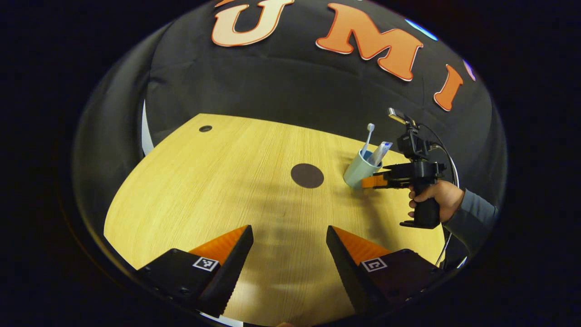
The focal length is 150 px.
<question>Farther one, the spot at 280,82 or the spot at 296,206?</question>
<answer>the spot at 280,82</answer>
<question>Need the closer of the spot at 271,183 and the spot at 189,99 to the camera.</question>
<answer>the spot at 271,183</answer>
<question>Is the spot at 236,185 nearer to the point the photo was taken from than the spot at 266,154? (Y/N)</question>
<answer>Y</answer>
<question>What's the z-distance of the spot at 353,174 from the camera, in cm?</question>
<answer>35.4 centimetres</answer>
